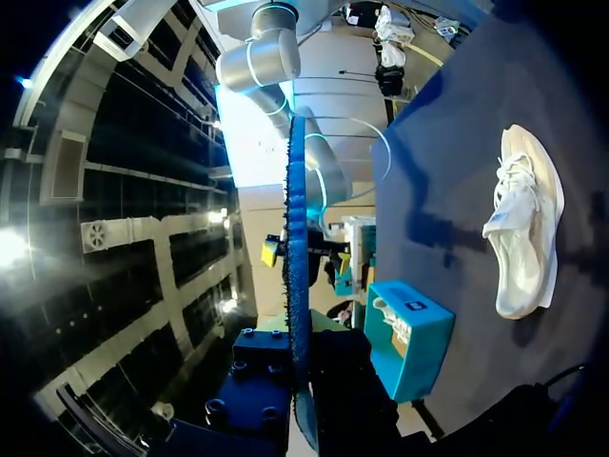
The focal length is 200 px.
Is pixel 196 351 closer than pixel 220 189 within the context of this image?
Yes

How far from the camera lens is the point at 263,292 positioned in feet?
8.996

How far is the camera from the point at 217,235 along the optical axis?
5349 millimetres

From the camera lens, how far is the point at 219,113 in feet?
4.509

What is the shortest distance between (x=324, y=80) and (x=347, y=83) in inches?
10.82

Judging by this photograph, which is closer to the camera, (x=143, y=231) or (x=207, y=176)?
(x=143, y=231)

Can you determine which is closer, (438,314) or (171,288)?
(438,314)

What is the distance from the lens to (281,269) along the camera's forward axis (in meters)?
2.608

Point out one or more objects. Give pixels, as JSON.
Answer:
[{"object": "shoe", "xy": [522, 225]}, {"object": "insole", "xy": [297, 286]}]

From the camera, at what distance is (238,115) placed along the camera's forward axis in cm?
142.2

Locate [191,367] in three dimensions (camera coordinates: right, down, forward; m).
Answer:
(-2.727, 3.310, 3.581)

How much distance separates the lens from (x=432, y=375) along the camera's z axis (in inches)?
14.78

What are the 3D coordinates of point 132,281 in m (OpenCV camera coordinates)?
(-3.127, 0.880, 2.650)

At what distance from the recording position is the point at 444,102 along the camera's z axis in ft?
1.100

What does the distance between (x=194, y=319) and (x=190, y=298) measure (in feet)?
1.831

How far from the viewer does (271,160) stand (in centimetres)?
175.3

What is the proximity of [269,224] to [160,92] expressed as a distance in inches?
167.00

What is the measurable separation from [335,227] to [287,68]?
5.977 feet
